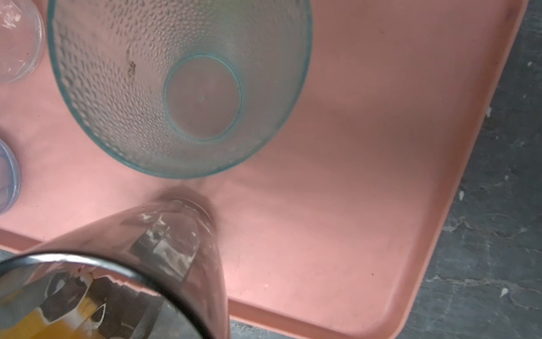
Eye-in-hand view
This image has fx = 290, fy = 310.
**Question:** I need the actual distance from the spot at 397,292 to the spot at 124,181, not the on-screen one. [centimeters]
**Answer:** around 21.2 centimeters

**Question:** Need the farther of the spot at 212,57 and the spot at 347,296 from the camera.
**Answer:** the spot at 347,296

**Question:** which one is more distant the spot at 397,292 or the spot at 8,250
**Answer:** the spot at 397,292

